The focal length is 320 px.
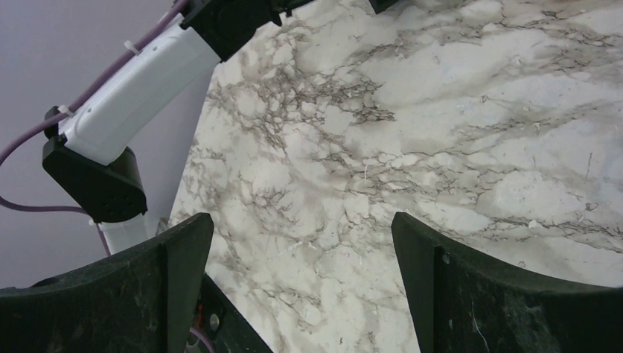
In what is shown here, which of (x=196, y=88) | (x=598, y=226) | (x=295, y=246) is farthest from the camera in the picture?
(x=196, y=88)

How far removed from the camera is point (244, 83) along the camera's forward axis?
26.63 inches

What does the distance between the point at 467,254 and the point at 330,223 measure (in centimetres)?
35.9

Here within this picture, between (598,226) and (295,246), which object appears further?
(295,246)

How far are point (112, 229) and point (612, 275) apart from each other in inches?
20.25

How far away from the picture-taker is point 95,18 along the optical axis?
65.4 cm

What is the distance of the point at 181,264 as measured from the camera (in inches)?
4.47

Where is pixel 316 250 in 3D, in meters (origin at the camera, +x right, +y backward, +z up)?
(0.008, -0.458, -0.105)

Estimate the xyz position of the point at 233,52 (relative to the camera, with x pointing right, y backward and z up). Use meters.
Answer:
(-0.085, -0.352, 0.135)

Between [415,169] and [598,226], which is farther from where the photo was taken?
[415,169]

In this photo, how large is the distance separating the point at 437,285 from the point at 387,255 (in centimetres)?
29.2

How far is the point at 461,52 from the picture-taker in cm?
35.7

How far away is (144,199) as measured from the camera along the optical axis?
0.40 metres

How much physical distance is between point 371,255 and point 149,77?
1.051 feet

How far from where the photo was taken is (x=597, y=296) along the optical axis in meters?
0.04

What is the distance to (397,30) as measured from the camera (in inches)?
16.74

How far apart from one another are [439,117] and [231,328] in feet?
1.59

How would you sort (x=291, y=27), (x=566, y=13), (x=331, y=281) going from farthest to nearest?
(x=291, y=27), (x=331, y=281), (x=566, y=13)

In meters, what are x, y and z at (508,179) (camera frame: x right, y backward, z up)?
(0.187, -0.303, -0.003)

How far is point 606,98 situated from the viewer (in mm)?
263

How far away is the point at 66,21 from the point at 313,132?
1.797 feet

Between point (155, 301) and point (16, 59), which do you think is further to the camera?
point (16, 59)

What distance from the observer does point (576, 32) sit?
28.5 cm
